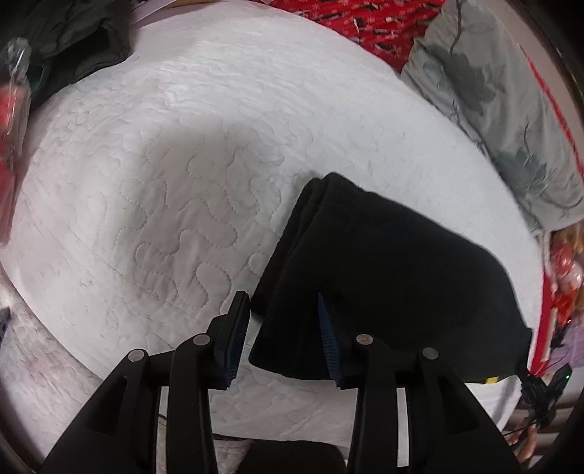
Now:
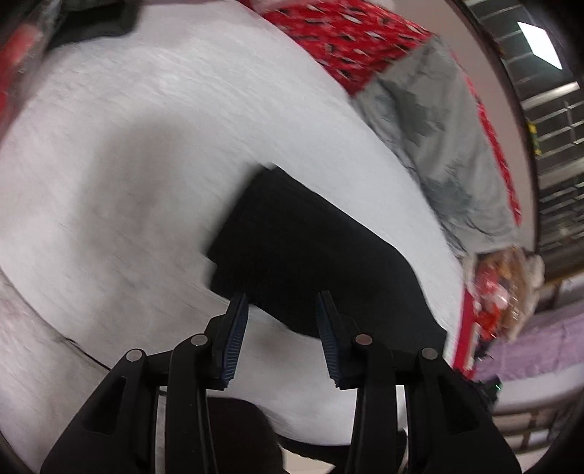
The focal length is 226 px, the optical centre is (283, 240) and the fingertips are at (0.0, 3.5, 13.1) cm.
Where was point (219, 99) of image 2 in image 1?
[242, 98]
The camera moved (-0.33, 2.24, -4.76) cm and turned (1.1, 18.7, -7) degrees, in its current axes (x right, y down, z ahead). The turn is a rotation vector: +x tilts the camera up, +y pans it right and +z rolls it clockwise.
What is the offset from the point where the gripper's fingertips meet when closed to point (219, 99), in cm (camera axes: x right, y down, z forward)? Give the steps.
In image 1: (242, 98)
Lens distortion: too large to triangulate
Depth ≈ 18.7 cm
Right of the camera ≈ -6.4 cm
Down from the camera ≈ -14.0 cm
Offset = (right, down, depth) - fingertips = (-6.4, -14.0, 18.7) - (0.0, 3.5, 13.1) = (-6.4, -17.5, 5.6) cm
If I closed now, would that point be between the fingertips? no
